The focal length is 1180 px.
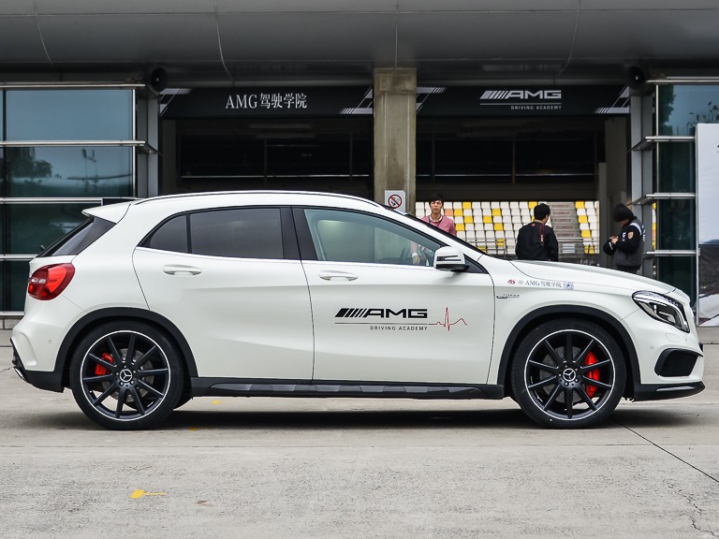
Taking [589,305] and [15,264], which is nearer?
[589,305]

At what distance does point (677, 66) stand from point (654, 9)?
1.52 meters

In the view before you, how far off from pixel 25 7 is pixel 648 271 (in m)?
10.1

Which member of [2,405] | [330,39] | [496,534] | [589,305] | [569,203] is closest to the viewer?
[496,534]

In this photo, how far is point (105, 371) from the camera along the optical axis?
784 cm

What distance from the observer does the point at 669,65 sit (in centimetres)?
1837

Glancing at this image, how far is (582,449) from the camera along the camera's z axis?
6.94 m

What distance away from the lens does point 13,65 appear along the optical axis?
18.5 m

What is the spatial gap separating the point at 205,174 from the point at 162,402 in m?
16.7

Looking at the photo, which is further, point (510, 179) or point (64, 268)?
point (510, 179)

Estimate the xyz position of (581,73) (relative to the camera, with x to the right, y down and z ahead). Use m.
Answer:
(3.52, -3.11, 18.78)

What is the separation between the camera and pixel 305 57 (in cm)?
1805

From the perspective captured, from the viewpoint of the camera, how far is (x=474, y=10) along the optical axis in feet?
56.3

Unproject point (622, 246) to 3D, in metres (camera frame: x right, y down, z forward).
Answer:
(3.13, -0.27, 14.14)

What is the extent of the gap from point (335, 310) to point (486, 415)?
5.45 feet

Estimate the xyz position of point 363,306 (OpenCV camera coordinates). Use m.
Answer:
(0.03, 0.24, 7.74)

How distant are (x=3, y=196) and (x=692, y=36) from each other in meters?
10.8

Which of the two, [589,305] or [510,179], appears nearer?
[589,305]

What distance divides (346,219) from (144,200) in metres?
1.44

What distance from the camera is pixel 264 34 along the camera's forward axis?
1750 cm

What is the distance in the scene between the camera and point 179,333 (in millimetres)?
7779

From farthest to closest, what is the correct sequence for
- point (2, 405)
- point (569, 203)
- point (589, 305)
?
point (569, 203)
point (2, 405)
point (589, 305)

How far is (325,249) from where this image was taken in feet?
26.0
